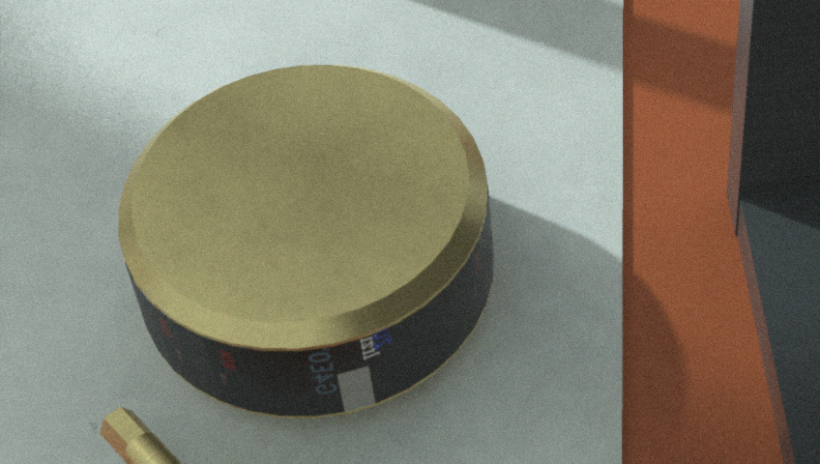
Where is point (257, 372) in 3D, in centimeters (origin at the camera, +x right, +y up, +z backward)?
(-3.3, -3.1, -40.4)

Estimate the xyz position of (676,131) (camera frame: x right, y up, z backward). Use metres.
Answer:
(0.068, 0.025, -0.469)

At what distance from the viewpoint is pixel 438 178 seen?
0.417 metres

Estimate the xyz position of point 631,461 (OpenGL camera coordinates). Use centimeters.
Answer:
(4.9, -5.1, -40.8)

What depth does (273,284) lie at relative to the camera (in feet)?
1.317

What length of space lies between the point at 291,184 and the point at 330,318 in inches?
1.57

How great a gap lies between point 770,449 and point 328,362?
3.91 inches

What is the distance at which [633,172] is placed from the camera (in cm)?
46.2

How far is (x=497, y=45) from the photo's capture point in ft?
1.612

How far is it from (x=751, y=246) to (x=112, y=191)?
0.161 meters

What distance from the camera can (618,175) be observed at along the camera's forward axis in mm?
459

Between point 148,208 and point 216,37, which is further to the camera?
point 216,37

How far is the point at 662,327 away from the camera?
431mm

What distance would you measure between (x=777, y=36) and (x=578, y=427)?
9.7cm

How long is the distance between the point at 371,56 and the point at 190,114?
0.239ft

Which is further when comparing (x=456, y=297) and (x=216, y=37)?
(x=216, y=37)

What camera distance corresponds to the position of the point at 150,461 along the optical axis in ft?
1.300

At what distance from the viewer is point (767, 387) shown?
0.418m

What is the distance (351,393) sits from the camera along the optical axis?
0.410 m

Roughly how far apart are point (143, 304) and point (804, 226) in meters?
0.153
